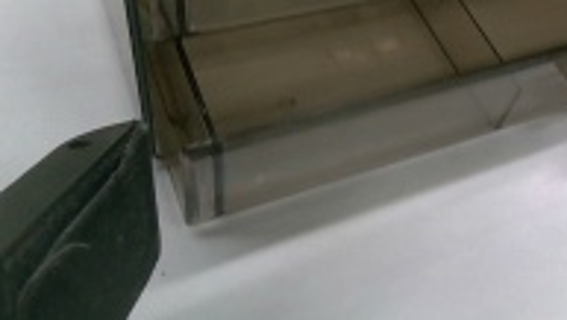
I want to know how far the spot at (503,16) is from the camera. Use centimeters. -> It's 18.1 cm away.
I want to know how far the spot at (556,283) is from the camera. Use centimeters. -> It's 14.3 cm away.
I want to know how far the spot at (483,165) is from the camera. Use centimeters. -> It's 15.8 cm away.
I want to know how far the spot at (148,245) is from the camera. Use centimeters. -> It's 9.3 cm away.
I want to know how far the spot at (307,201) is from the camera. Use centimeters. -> It's 14.9 cm away.
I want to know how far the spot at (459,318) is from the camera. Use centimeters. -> It's 13.7 cm away.
